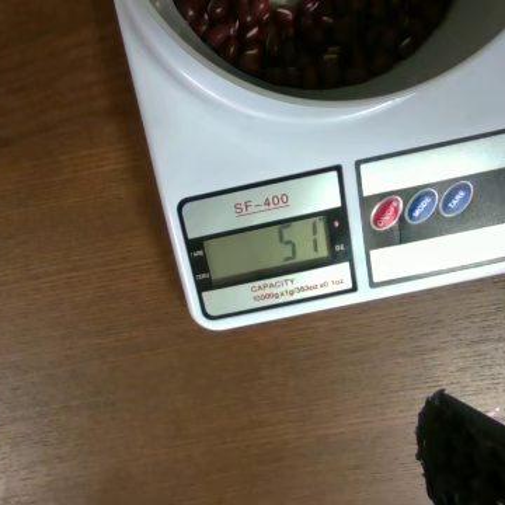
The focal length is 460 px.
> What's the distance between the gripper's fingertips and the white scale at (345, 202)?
About 12.1 centimeters
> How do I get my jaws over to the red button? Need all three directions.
Right 7.3 centimeters; up 0.6 centimeters; forward 10.7 centimeters
